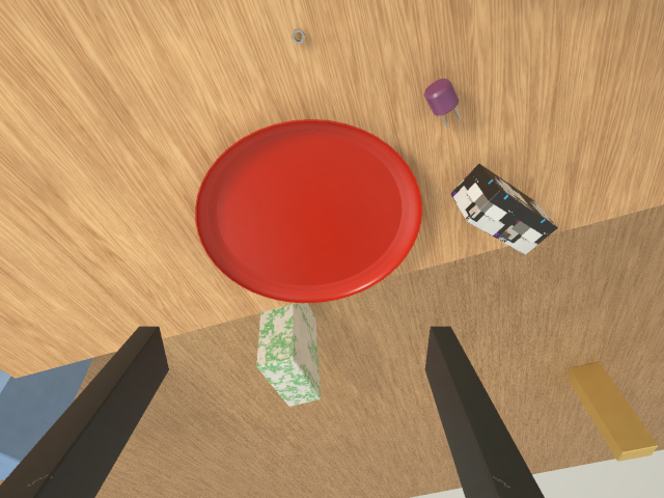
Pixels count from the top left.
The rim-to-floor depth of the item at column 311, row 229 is 1.3 cm.
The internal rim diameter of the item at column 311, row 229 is 24.4 cm.
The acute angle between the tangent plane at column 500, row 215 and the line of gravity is 90°.
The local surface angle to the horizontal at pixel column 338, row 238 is 0°.
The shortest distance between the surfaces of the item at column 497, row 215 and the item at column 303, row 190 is 3.6 cm.
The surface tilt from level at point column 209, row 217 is 24°.
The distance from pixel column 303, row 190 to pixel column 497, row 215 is 19.9 cm.
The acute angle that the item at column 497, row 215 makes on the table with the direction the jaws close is 33°.
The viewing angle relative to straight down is 41°.
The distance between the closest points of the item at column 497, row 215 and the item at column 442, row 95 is 6.6 cm.
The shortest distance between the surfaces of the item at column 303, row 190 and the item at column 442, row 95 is 4.7 cm.
